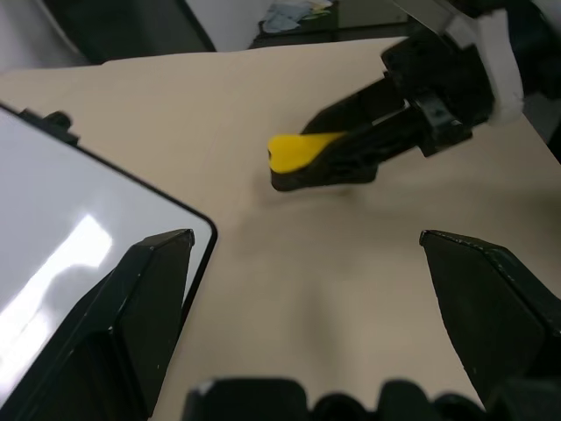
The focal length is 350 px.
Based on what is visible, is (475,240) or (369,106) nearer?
(475,240)

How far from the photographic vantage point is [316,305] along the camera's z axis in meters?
0.195

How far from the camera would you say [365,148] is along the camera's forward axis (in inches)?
7.24

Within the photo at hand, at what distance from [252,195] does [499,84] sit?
167 mm

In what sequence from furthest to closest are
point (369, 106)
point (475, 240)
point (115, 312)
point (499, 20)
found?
1. point (369, 106)
2. point (499, 20)
3. point (475, 240)
4. point (115, 312)

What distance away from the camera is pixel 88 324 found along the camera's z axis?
5.7 centimetres

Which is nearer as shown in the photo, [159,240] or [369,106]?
[159,240]

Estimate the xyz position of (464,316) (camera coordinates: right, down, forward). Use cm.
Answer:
(4.3, 2.4, 8.1)

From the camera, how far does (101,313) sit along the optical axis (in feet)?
0.194

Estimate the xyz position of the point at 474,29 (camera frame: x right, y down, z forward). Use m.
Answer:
(0.086, -0.081, 0.152)

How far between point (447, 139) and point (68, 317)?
0.177 meters

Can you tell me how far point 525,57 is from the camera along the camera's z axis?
6.23 inches

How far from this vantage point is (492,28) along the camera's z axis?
15.1 cm

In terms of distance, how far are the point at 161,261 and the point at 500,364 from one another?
0.074 meters

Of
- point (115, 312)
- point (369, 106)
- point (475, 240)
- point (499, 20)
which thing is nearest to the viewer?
point (115, 312)

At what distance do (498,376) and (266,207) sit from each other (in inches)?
7.58

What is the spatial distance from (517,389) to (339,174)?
152 millimetres

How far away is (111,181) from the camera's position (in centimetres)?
19.0

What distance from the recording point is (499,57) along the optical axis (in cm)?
15.5

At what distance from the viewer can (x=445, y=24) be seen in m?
0.161

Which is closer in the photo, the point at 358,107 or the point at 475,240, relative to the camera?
the point at 475,240

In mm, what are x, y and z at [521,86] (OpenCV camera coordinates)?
(114, -60, 162)
